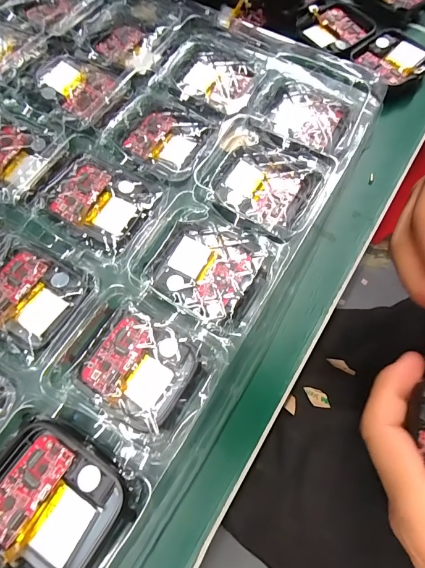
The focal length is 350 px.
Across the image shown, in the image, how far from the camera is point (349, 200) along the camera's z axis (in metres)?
0.176

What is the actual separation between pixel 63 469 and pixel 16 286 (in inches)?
2.98

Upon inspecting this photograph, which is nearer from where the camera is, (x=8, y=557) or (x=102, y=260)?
(x=8, y=557)

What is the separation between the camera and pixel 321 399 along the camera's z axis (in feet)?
0.768

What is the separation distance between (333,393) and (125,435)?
6.71 inches

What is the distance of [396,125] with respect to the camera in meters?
0.197

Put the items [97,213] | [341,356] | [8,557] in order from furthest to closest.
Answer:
[341,356] > [97,213] > [8,557]

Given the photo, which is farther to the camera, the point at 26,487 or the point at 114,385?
the point at 114,385

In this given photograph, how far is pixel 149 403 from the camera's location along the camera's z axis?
13.1 centimetres

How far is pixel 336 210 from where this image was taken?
173 mm

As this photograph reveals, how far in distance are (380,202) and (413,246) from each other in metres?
0.027

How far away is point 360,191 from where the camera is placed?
178 millimetres

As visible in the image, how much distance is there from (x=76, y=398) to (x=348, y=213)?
14.8 centimetres

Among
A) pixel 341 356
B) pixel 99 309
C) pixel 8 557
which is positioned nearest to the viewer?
pixel 8 557

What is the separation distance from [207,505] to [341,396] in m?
0.148

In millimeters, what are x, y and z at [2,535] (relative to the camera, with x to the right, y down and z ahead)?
(-64, 76, 106)

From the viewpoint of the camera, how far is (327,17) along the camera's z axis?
0.213m

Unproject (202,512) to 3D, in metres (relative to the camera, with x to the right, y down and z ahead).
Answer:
(-0.004, 0.084, 0.129)

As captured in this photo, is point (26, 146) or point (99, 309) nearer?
point (99, 309)

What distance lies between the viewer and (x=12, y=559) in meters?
0.103

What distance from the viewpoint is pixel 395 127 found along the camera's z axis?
0.644ft

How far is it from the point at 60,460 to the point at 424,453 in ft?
0.525

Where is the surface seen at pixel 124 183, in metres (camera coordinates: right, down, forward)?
(-0.042, -0.047, 0.164)
